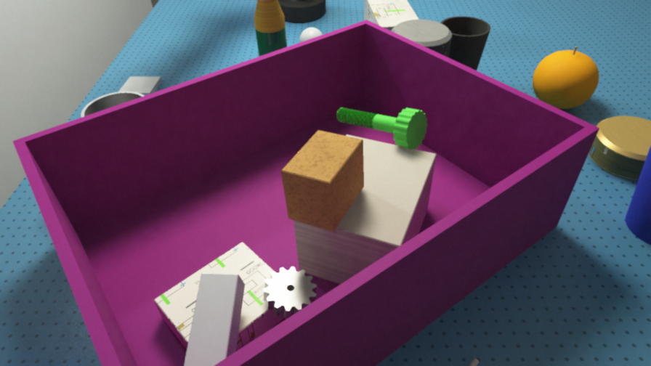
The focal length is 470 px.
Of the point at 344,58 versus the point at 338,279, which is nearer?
the point at 338,279

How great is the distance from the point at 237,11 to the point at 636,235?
77.3cm

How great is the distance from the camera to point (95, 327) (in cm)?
26.2

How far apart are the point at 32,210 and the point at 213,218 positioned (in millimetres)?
205

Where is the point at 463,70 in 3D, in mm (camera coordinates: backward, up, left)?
(-473, 114, -140)

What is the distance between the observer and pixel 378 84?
595 millimetres

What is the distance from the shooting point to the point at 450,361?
366 mm

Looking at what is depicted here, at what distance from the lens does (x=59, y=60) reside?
0.910m

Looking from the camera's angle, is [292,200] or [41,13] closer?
[292,200]

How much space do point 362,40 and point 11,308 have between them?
1.522 ft

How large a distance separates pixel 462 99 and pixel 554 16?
20.12 inches

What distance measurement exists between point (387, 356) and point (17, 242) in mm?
386

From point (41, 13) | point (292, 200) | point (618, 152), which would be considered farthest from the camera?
point (41, 13)

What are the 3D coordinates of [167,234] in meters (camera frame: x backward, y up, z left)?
(-0.473, -0.053, 0.161)

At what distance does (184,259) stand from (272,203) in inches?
4.27

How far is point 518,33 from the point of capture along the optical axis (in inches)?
31.87

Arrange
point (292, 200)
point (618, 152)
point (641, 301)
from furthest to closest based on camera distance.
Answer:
point (618, 152), point (641, 301), point (292, 200)

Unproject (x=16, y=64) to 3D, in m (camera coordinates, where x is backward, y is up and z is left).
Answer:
(-0.789, 0.200, 0.524)

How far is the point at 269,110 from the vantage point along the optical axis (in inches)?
21.51

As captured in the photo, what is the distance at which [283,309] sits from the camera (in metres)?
0.362

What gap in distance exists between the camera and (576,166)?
0.407 meters

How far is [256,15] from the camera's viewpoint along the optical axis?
645mm
